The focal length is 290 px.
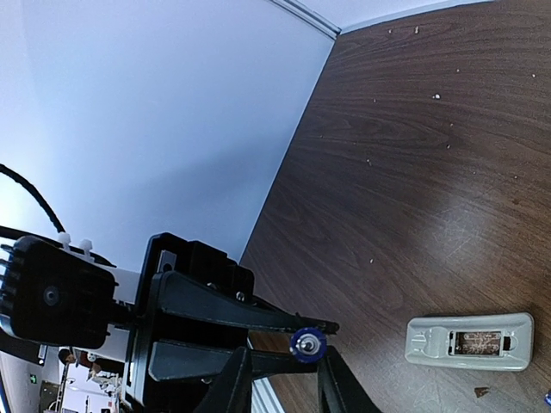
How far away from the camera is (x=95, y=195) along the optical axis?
579mm

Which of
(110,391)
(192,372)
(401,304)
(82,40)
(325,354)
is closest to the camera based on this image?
(325,354)

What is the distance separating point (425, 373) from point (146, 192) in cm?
63.2

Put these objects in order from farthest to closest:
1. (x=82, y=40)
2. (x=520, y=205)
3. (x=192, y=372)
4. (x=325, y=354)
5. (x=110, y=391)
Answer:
(x=110, y=391)
(x=82, y=40)
(x=520, y=205)
(x=192, y=372)
(x=325, y=354)

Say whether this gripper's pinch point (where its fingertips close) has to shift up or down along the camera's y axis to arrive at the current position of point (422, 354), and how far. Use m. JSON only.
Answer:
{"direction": "down", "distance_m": 0.092}

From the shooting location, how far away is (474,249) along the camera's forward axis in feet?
0.80

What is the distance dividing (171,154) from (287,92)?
12.28 inches

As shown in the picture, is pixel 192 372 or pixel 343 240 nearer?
pixel 192 372

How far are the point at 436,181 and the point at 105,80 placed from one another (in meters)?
0.64

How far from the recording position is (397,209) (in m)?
0.35

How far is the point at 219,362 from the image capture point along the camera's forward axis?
0.11 meters

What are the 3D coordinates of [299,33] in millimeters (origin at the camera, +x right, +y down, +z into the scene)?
(49, -432, 648)

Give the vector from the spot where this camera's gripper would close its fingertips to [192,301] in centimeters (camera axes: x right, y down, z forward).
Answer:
(-4.3, -0.9, 3.6)

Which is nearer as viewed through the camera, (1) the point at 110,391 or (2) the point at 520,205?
(2) the point at 520,205

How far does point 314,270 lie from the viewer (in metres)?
0.46

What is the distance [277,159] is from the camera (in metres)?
0.71

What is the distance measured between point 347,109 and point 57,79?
0.62 m

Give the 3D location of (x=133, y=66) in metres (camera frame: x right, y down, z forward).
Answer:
(-0.318, -0.299, 0.530)

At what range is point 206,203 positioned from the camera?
68.6 centimetres

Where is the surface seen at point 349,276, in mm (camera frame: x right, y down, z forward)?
(96, 99, 388)

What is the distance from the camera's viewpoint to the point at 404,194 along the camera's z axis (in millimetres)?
347

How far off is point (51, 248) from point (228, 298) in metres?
0.08

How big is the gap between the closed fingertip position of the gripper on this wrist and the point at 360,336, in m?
0.28

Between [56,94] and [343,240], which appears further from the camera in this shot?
[56,94]

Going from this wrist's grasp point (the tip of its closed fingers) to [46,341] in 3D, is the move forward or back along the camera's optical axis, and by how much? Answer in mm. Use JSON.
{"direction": "back", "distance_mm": 20}

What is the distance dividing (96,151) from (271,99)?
0.42m

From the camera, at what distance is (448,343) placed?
216 mm
